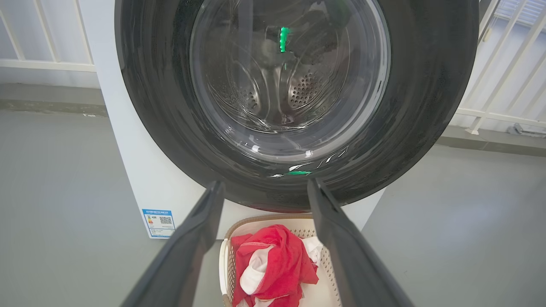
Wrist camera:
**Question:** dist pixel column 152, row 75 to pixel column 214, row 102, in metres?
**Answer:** 0.103

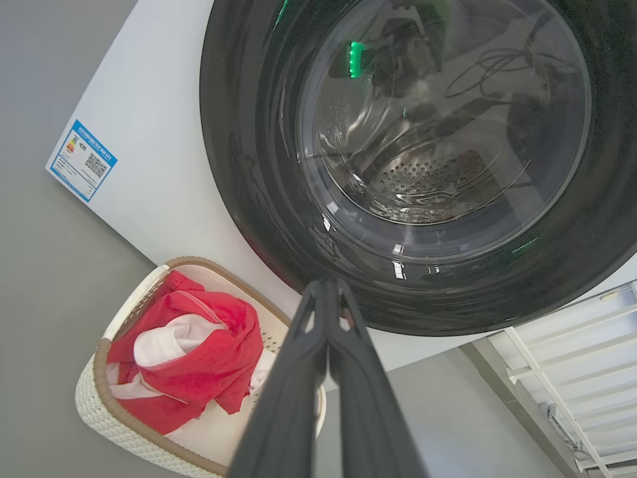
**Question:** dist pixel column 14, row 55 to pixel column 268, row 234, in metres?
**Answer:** 0.522

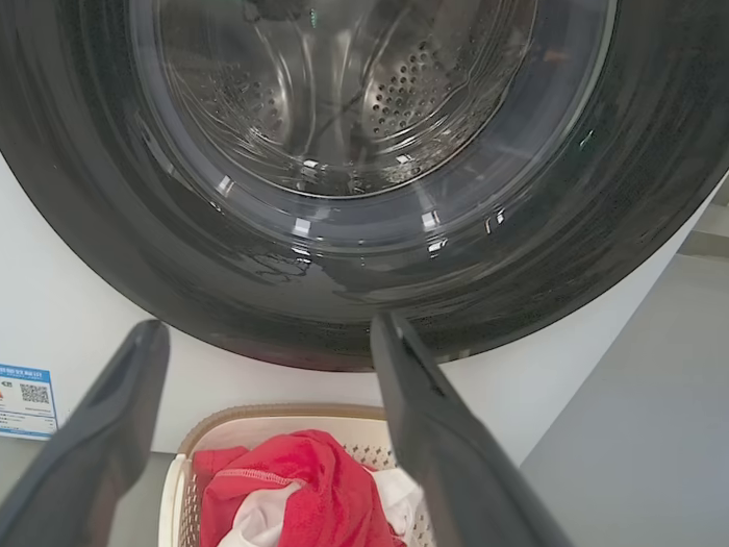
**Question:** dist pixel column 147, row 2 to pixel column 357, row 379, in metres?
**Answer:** 0.356

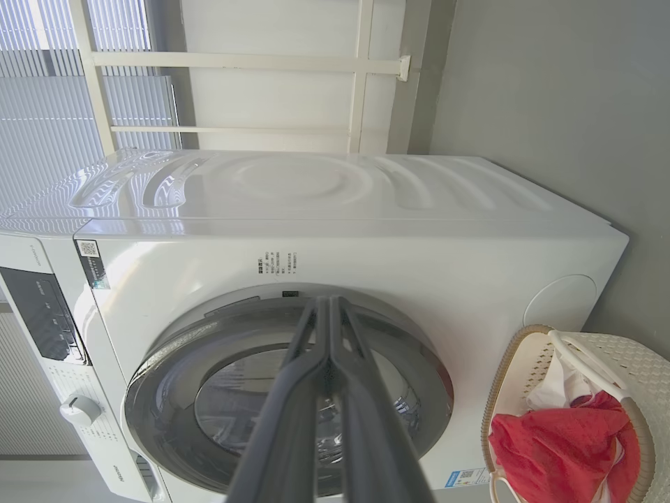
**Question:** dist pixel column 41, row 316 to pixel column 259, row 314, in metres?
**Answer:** 0.299

